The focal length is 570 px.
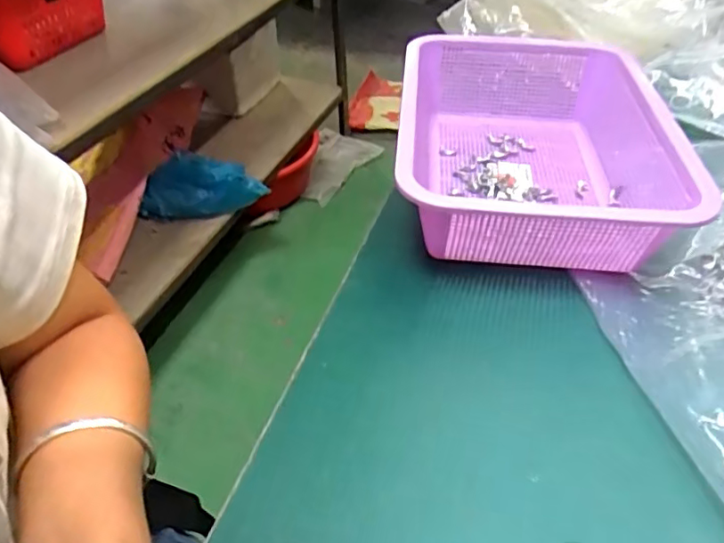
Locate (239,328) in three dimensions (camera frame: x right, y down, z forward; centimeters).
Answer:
(-29.1, 13.6, 134.6)

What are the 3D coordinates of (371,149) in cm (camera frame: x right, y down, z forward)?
(3.1, -38.9, 180.9)

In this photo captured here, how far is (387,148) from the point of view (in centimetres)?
176.4

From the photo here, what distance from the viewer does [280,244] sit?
1582 mm

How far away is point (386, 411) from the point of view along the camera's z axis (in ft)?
1.160

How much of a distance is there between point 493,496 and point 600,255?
20.2 cm

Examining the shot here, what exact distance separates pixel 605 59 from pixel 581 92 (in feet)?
0.201

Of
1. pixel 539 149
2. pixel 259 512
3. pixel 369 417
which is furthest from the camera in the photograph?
pixel 539 149

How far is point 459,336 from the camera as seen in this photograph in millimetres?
401

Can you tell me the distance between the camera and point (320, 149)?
6.154 ft

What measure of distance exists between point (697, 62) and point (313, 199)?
3.777ft

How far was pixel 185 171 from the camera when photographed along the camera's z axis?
1.289 metres

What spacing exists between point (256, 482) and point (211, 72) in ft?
4.476

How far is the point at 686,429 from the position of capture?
32.4 cm

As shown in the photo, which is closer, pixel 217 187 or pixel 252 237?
pixel 217 187

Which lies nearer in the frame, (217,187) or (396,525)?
(396,525)

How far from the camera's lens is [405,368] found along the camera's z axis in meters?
0.378

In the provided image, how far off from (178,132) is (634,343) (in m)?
1.390

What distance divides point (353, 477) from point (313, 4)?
2.412 metres

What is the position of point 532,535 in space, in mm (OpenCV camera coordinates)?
(89, 139, 299)

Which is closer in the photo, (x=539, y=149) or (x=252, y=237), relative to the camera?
(x=539, y=149)

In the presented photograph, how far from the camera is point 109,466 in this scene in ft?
0.836

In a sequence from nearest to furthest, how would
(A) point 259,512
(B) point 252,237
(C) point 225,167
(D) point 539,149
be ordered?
1. (A) point 259,512
2. (D) point 539,149
3. (C) point 225,167
4. (B) point 252,237
